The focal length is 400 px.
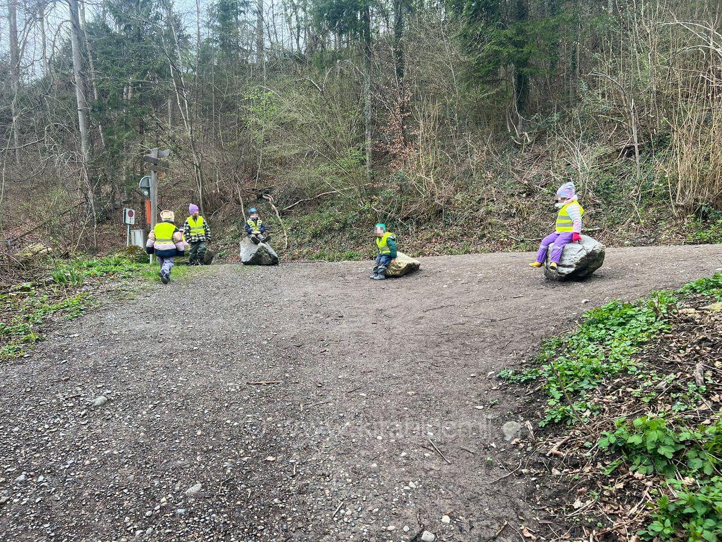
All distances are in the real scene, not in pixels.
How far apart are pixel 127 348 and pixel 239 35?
78.7 feet

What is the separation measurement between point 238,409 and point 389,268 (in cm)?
579

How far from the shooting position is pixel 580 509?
2.51 meters

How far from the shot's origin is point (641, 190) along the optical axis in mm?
11664

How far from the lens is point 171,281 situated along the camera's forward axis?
8.70 m

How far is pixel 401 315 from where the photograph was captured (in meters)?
6.38

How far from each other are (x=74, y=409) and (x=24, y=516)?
129 centimetres

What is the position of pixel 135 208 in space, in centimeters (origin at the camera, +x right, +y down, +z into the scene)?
(-1147, -320, 2053)

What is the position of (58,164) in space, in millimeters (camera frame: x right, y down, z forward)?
(-11493, -4029, 15297)

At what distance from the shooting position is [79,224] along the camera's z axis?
14.5m

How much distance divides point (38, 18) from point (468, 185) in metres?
13.3

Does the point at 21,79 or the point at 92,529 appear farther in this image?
the point at 21,79

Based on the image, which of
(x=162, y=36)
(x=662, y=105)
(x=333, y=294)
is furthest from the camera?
(x=162, y=36)

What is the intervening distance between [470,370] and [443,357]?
1.47 feet

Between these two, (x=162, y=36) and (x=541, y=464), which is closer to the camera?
(x=541, y=464)

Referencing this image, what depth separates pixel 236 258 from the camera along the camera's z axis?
16.6 meters

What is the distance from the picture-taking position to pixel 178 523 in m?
2.59

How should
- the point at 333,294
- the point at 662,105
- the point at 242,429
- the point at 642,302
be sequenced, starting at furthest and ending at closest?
the point at 662,105, the point at 333,294, the point at 642,302, the point at 242,429

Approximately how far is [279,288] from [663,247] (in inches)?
329

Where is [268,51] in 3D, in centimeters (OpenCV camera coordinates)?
(-505, -1192, 2192)

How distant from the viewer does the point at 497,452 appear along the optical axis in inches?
124

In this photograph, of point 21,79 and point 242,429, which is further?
point 21,79

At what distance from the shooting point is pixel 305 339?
18.3 ft
